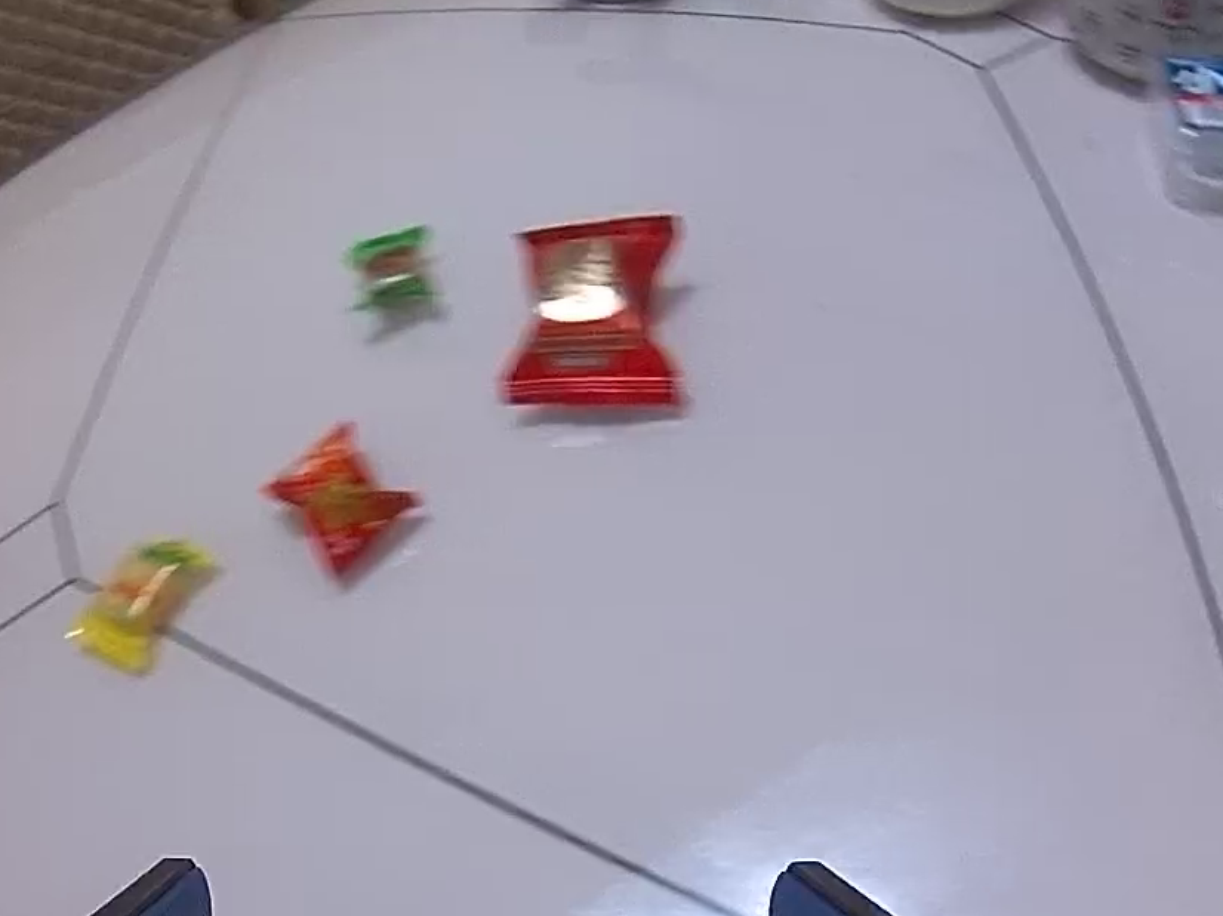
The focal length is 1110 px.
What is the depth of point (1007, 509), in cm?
26.9
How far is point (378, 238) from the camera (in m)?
0.426
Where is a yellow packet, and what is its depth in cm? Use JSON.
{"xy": [139, 601], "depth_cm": 33.2}
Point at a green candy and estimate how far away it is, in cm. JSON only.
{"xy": [393, 270], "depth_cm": 38.3}
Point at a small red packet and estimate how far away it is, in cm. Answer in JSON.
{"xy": [341, 517], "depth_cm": 32.2}
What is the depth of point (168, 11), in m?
1.059
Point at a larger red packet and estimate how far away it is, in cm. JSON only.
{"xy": [592, 312], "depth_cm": 31.8}
